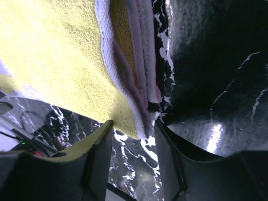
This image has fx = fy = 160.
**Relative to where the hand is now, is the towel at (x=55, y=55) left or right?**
Left!

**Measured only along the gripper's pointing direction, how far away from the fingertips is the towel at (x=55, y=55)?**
That'd be 1.6in.

